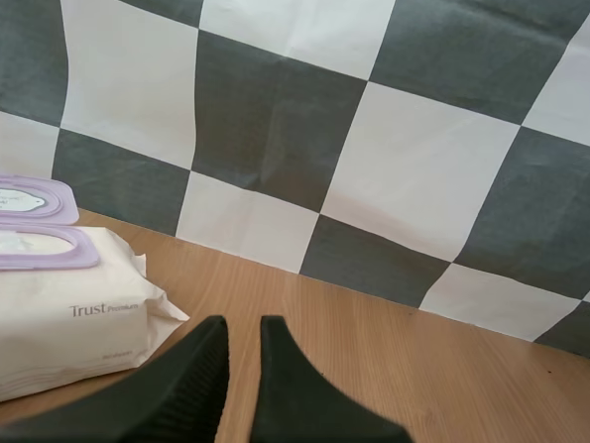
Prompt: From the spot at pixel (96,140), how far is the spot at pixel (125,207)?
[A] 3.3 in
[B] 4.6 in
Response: A

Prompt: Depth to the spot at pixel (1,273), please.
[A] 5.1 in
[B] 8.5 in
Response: B

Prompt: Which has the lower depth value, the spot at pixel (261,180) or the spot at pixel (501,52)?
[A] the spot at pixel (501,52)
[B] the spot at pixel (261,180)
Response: A

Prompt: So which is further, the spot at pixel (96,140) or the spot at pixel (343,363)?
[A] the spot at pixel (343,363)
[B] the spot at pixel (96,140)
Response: B

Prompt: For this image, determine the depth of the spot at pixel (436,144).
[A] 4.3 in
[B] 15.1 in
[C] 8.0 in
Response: B

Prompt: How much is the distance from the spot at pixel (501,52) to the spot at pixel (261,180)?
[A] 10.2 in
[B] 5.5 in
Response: A

